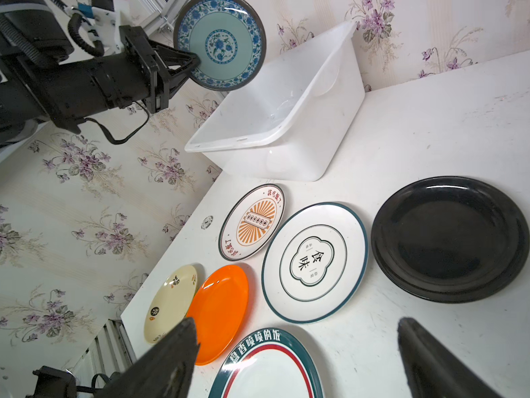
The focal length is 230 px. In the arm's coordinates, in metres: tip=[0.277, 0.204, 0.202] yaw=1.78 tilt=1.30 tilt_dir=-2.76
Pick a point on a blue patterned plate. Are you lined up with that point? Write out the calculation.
Blue patterned plate: at (219, 44)
Where the gripper would land if lowered vertically: (405, 388)
Gap right in the image ≈ -0.102 m
Gap up in the image ≈ 0.419 m
Image right, in the arm's axes = (cos(yaw), sin(yaw)) = (cos(1.78), sin(1.78)) = (-0.208, 0.978)
Image up, in the arm's axes = (-sin(yaw), cos(yaw)) = (-0.978, -0.208)
Move = gap right · image right + gap up · image up = -0.102 · (-0.208, 0.978) + 0.419 · (-0.978, -0.208) = (-0.389, -0.187) m
Target = tip + move = (0.277, 0.204) + (-0.389, -0.187) = (-0.112, 0.017) m
Length of the move = √((-0.389)² + (-0.187)²) = 0.432 m
Lined up (within 0.02 m)? 0.432 ≥ 0.02, so no
